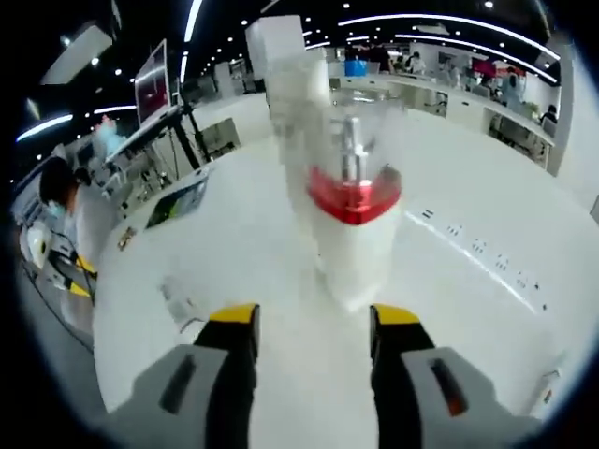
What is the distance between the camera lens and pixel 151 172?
228.6 cm

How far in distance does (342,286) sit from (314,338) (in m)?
0.061

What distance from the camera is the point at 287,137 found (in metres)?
0.109

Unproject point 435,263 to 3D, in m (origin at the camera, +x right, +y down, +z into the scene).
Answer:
(0.133, 0.048, 0.179)

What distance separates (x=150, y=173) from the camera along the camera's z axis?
225.6cm

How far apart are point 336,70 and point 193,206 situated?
3248 mm

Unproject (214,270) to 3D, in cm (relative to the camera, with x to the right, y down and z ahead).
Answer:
(-11.9, 6.3, 21.2)

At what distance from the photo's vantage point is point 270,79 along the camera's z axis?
0.316 feet

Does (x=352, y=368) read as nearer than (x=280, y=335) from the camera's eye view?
Yes

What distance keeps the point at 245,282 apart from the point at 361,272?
13.8 cm

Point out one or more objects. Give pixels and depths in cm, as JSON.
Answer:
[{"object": "white table", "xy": [468, 318], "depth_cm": 12.6}, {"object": "pump bottle", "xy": [351, 220], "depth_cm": 8.1}, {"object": "tall white tube", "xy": [290, 84], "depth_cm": 8.4}]

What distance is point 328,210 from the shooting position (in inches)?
3.39

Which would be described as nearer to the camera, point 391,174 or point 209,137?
point 391,174

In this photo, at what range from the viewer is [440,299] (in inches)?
5.89

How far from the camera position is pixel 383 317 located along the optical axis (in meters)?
0.089

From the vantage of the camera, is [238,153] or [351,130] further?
[238,153]

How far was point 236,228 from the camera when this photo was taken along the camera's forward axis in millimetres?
259

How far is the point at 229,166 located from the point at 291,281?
13.38 inches
